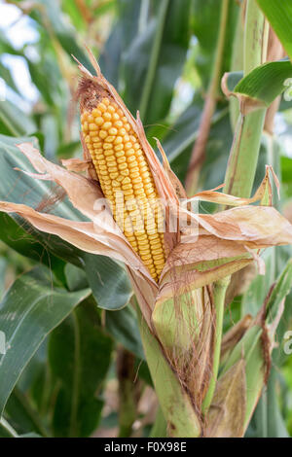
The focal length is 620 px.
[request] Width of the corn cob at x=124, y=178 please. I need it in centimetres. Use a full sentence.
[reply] To grasp the corn cob at x=124, y=178, the gripper must open about 4.0 centimetres.
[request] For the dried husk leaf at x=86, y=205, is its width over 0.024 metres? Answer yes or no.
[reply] yes
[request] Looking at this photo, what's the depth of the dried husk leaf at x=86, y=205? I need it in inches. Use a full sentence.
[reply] In this image, the depth of the dried husk leaf at x=86, y=205 is roughly 20.1 inches.
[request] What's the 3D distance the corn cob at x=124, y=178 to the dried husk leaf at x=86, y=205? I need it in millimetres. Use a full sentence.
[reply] The direct distance between the corn cob at x=124, y=178 and the dried husk leaf at x=86, y=205 works out to 46 millimetres.
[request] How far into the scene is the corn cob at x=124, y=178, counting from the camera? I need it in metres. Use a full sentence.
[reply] The range from the camera to the corn cob at x=124, y=178 is 0.482 metres.
